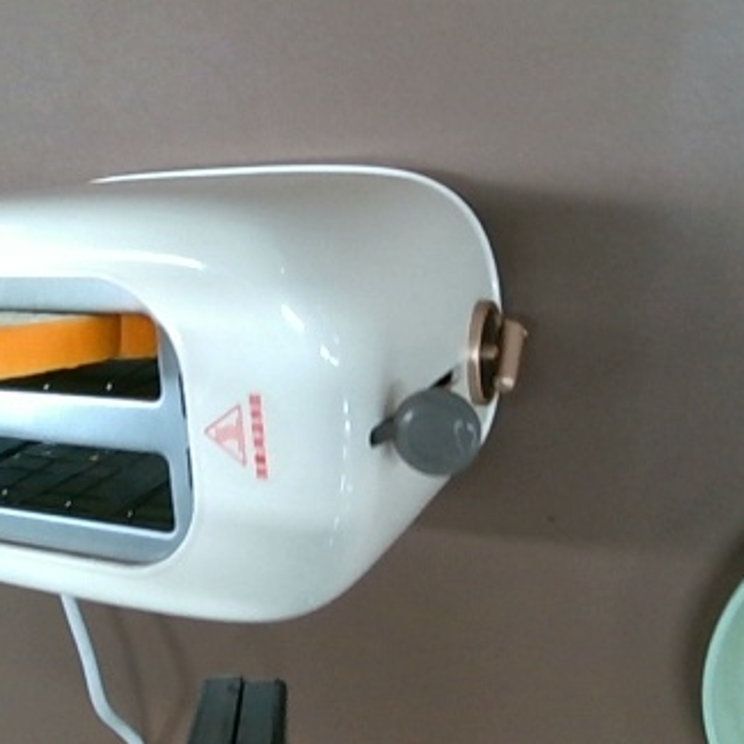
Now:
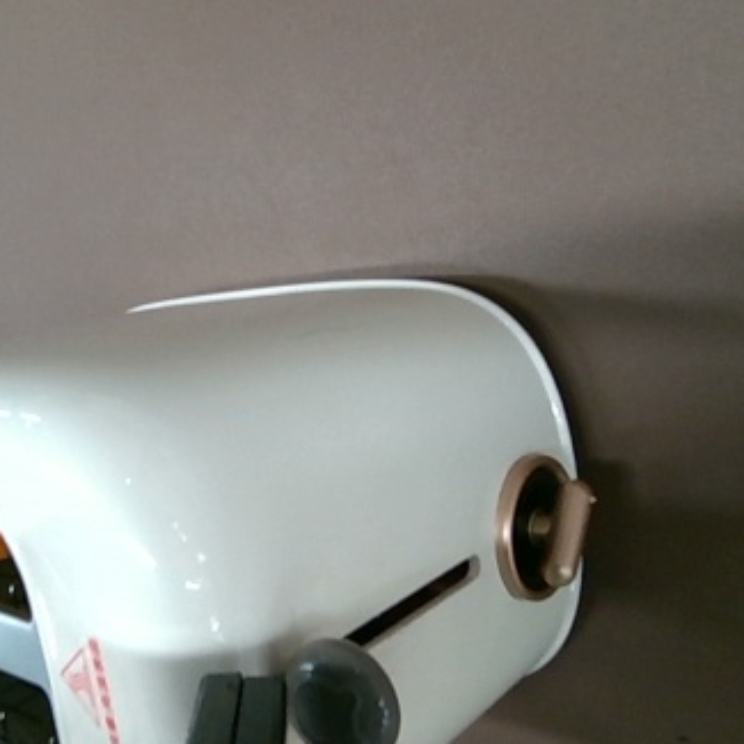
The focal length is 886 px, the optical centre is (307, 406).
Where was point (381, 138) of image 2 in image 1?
[349, 51]
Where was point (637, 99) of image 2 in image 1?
[563, 45]
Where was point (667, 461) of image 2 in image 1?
[559, 313]
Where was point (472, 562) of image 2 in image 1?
[454, 371]
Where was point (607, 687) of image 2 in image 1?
[498, 486]
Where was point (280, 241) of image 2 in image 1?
[243, 130]
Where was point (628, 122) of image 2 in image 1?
[554, 61]
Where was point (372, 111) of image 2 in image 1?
[343, 27]
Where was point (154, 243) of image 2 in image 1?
[106, 124]
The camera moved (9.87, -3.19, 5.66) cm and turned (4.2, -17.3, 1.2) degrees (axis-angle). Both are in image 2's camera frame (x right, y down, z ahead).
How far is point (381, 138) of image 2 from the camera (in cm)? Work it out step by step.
In image 1: (349, 51)
Lens distortion: small
With the camera's turn undone = (349, 51) rotated by (-4.2, 17.3, -1.2) degrees = (617, 102)
Disparity in x = 617 − 381 = 236 px
Pixels from centre = 617 − 307 = 310 px
Depth = (focal length × move right − pixels from centre × move ahead) ÷ disparity = (886 × 9.87 − 310 × 5.66) ÷ 236 = (8744.82 − 1754.6) ÷ 236 = 6990.22 ÷ 236 = 29.6 cm
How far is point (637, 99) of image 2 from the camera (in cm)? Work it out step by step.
In image 1: (563, 45)
Lens distortion: small
With the camera's turn undone = (563, 45) rotated by (-4.2, 17.3, -1.2) degrees = (870, 64)
Disparity in x = 870 − 637 = 233 px
Pixels from centre = 870 − 307 = 563 px
Depth = (focal length × move right − pixels from centre × move ahead) ÷ disparity = (886 × 9.87 − 563 × 5.66) ÷ 233 = (8744.82 − 3186.58) ÷ 233 = 5558.24 ÷ 233 = 23.9 cm
